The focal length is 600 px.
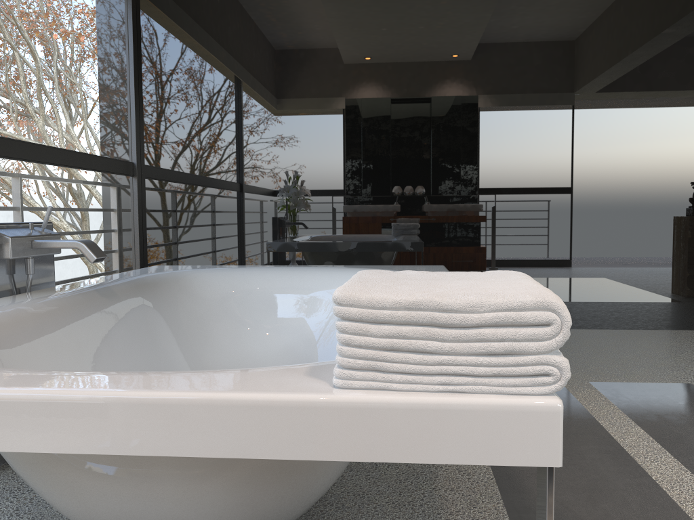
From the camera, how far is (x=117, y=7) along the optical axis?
7631 millimetres

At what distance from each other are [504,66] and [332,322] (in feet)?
7.14

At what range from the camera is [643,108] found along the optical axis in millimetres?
3667

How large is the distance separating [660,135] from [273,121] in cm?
240

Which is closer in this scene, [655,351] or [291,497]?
[291,497]

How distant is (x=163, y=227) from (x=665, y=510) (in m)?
3.30

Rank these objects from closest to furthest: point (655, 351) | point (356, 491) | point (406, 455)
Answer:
1. point (406, 455)
2. point (356, 491)
3. point (655, 351)

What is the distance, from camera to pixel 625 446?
6.17 ft

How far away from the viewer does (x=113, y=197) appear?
709 cm

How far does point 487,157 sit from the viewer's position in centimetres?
377

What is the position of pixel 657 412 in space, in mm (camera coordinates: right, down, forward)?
(1136, 581, 2197)

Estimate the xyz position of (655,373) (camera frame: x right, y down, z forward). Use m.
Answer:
(1.40, 0.54, 2.73)

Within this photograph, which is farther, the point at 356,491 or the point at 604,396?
the point at 604,396

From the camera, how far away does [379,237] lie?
3.86 meters

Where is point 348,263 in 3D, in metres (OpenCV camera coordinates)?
(0.01, 0.06, 3.88)

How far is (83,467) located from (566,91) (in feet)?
11.5

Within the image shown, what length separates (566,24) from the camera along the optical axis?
367 cm

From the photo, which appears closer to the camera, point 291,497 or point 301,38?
point 291,497

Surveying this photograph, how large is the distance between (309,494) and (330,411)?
1.71ft

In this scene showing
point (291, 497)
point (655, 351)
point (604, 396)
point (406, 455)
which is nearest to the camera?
point (406, 455)

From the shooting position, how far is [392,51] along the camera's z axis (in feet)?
12.4

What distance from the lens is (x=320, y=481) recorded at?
3.88ft

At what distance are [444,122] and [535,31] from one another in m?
0.77
